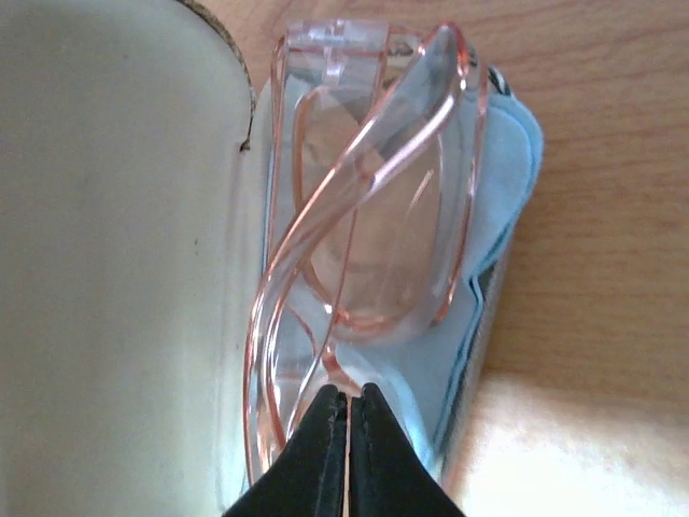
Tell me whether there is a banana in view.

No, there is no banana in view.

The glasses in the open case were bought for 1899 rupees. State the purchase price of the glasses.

The glasses were bought for 1899 rupees.

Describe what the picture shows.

A folded pair of glasses with a clear, pinkish frame rests on a light blue cloth in an open case on a wood-look surface, with dark gripper tips at the bottom edge.

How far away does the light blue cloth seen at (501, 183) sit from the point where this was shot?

8.4 cm.

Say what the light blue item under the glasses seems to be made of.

Soft fabric

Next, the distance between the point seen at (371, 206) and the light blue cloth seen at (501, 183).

2.9 cm.

